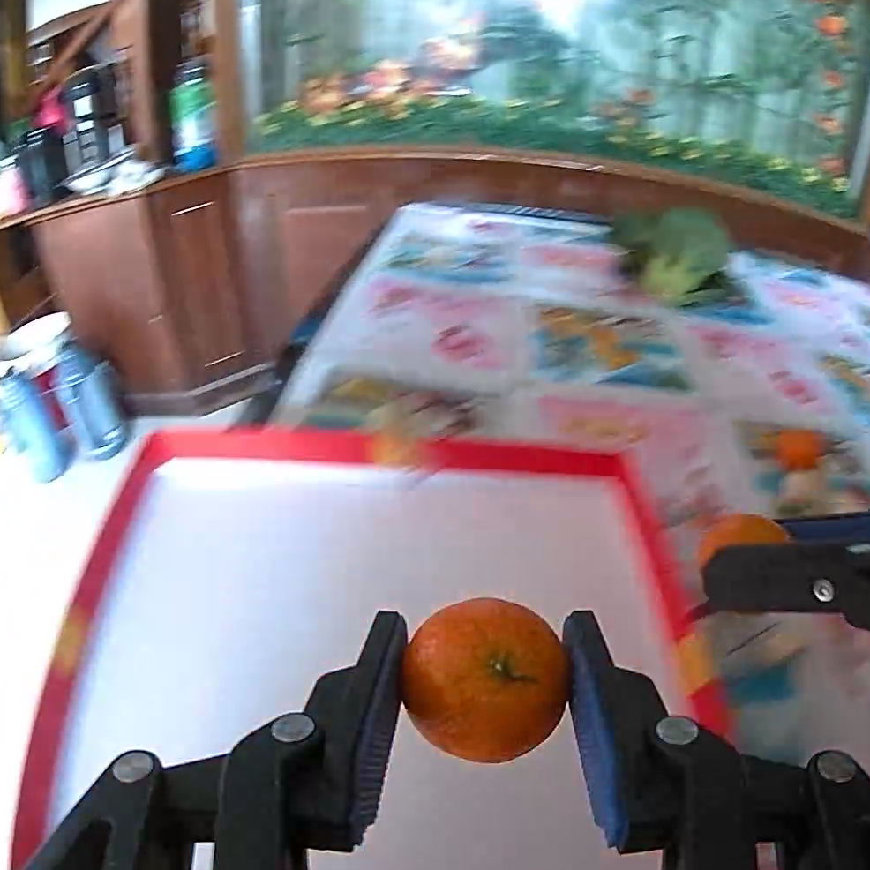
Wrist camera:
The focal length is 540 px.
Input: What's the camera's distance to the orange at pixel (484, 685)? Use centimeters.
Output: The orange at pixel (484, 685) sits about 9.9 centimeters away.
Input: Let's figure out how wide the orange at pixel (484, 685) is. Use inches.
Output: It measures about 1.3 inches.
